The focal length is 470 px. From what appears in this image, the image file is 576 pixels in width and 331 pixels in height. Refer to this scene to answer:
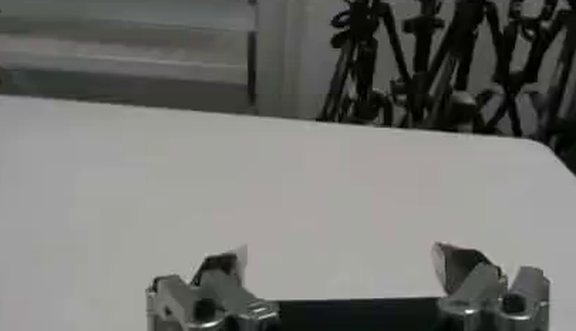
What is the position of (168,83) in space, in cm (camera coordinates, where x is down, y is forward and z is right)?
(-25.3, 148.0, -36.1)

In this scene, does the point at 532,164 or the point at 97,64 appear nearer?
the point at 532,164

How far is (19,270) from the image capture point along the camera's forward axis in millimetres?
357

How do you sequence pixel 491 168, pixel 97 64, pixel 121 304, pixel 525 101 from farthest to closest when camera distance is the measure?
pixel 525 101
pixel 97 64
pixel 491 168
pixel 121 304

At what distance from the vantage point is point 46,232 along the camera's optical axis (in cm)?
39.9

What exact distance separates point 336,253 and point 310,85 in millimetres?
1252

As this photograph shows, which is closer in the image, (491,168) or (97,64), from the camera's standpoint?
(491,168)

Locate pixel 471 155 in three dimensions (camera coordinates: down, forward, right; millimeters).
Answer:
(-12, 563, 227)

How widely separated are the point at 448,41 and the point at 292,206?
2.921 feet

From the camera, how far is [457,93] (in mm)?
1221

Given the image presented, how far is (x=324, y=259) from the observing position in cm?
37.5

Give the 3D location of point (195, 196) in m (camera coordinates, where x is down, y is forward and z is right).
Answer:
(0.029, 0.457, -0.086)

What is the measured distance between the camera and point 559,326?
1.021 ft

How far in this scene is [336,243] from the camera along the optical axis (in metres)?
0.394

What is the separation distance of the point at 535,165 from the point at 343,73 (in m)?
0.673

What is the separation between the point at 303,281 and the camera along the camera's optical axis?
0.350 m

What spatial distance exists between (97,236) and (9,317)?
0.093m

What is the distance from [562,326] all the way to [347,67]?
91.1cm

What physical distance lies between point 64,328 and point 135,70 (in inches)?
35.26

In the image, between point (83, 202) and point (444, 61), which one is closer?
point (83, 202)

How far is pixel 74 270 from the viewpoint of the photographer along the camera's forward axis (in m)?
0.358

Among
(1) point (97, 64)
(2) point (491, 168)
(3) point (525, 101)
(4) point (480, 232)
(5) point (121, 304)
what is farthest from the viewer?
(3) point (525, 101)

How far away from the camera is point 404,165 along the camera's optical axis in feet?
1.745
